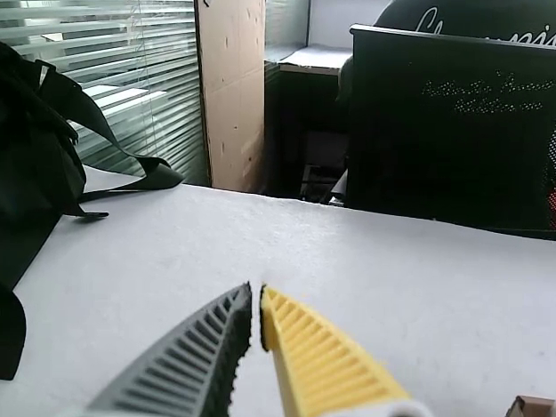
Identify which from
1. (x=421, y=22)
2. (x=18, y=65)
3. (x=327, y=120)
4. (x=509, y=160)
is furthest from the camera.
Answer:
(x=327, y=120)

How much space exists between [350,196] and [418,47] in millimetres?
264

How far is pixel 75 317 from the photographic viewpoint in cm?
32.1

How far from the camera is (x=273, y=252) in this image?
1.337ft

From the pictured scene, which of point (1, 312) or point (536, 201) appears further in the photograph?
point (536, 201)

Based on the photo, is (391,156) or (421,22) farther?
(421,22)

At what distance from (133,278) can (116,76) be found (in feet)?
1.684

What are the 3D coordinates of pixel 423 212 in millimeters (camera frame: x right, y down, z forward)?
(228, 6, 630)

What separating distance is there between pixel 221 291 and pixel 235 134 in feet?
3.110

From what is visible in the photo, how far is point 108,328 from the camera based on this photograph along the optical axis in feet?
1.023

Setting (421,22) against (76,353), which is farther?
(421,22)

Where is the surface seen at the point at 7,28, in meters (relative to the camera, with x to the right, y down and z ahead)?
(-0.361, -0.241, 0.536)

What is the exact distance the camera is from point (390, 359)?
0.294 metres

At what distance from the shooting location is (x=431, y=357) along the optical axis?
296mm

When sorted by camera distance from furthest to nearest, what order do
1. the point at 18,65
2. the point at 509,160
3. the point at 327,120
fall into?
the point at 327,120 → the point at 509,160 → the point at 18,65

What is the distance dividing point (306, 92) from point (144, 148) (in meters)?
1.081

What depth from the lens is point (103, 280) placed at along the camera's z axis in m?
0.361

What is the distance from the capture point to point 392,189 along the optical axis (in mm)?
626

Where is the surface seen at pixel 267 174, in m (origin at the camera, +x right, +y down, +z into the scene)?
(-0.044, -0.139, 1.650)

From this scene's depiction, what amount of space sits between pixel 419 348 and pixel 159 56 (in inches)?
30.62

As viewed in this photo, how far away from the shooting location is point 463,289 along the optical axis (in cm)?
36.8

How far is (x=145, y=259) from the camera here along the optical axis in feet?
1.283

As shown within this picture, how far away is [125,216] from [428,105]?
1.310 ft
